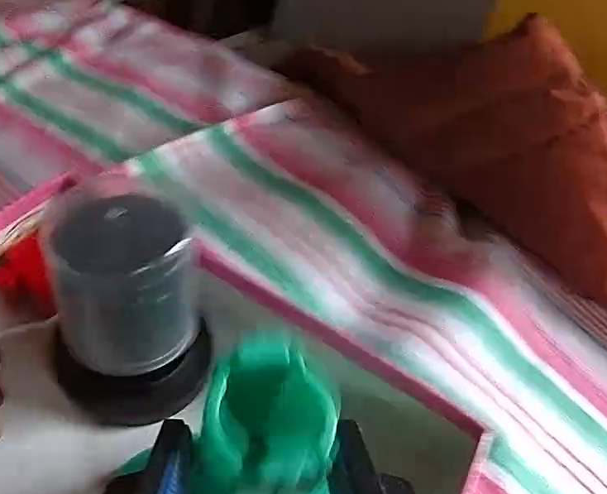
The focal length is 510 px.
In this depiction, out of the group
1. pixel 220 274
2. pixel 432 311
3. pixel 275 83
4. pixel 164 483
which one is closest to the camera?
pixel 164 483

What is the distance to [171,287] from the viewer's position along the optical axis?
0.132 m

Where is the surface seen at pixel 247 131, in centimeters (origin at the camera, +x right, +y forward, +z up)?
(-3.1, 28.4, 6.6)

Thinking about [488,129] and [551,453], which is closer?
[551,453]

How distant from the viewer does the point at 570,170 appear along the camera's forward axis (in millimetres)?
225

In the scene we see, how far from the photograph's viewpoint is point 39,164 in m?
0.246

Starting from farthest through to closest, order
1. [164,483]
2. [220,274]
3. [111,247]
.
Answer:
[220,274]
[111,247]
[164,483]

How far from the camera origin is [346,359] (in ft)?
0.526

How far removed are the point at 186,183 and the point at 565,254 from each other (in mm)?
196

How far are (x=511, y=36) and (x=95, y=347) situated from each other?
23.1cm

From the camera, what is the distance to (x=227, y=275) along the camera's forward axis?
17.4 cm

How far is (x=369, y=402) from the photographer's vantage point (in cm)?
15.7

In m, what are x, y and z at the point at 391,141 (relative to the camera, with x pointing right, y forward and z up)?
(0.052, 0.293, 0.063)

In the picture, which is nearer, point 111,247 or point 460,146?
point 111,247

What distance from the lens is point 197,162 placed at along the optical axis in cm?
25.6

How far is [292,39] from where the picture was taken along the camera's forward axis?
35.65 inches

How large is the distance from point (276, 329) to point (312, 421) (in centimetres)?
6.5

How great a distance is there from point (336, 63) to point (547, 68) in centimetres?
14.3

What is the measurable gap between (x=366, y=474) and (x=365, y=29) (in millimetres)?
849

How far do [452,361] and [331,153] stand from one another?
0.143 m

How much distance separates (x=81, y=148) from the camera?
25.9 centimetres

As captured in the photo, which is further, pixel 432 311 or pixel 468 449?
pixel 432 311

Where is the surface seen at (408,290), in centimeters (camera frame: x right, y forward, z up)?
(4.8, 22.6, -1.9)
